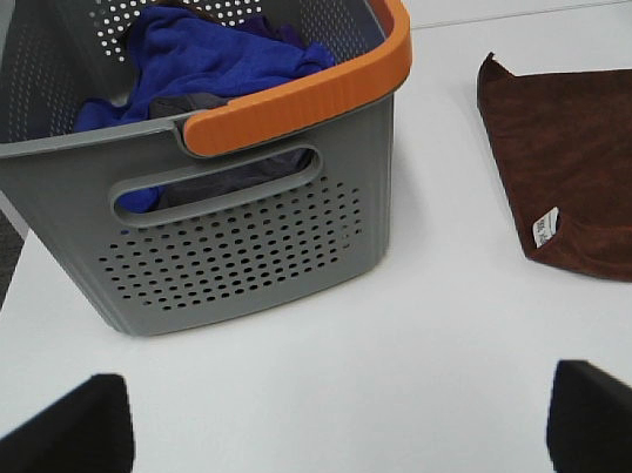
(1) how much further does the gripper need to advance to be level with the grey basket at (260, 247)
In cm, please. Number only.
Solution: 26
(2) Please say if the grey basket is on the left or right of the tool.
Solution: left
